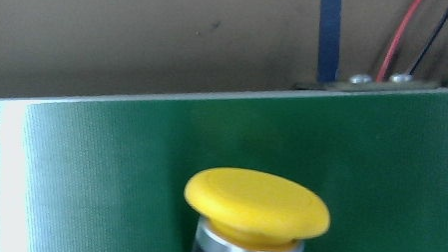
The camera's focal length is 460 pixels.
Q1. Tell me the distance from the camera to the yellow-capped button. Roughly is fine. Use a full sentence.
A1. Measured from the camera, the yellow-capped button is 130 mm away.

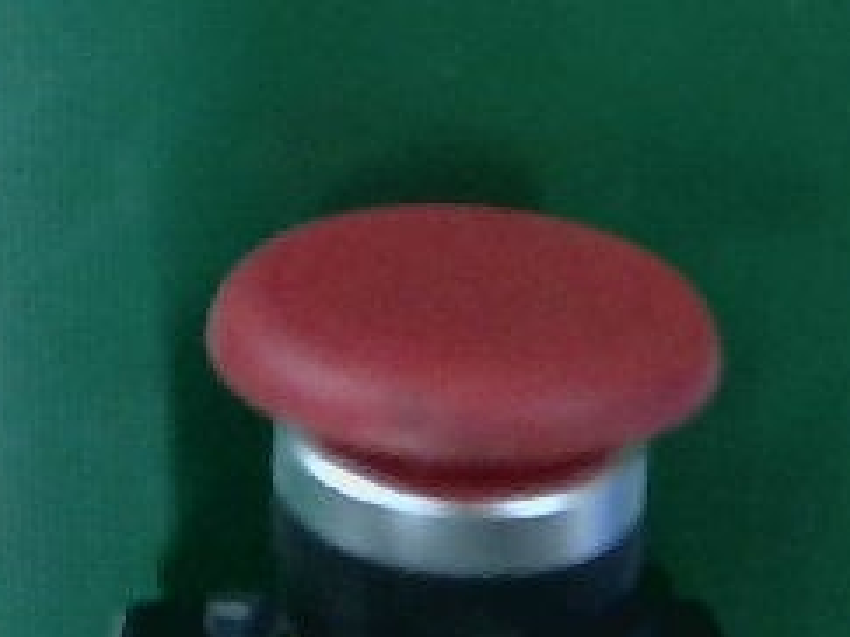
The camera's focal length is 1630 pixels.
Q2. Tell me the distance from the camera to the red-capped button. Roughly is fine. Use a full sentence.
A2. Measured from the camera, the red-capped button is 129 mm away.

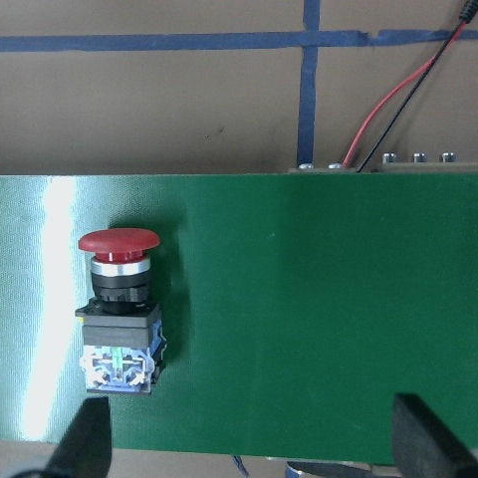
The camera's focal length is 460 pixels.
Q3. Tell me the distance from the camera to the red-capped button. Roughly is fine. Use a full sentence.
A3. Measured from the camera, the red-capped button is 223 mm away.

